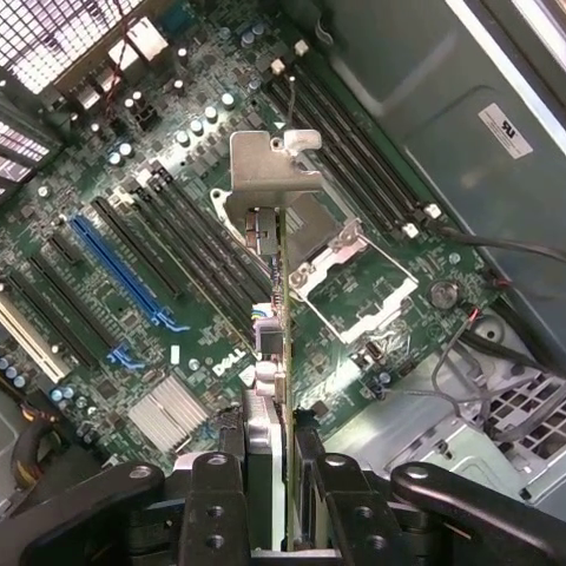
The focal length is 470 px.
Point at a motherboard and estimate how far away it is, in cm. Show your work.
Pixel: (109, 289)
Edge pixels: (76, 119), (349, 419)
Span in the image = √((349 − 76)² + (419 − 119)²) = 406 px
Physical span ≈ 29.3 cm
Distance from the camera = focal length × physical span / span in the image = 470 × 29.3 / 406 = 33.9 cm
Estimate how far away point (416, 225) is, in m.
0.322
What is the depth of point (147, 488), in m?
0.098
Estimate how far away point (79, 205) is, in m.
0.332
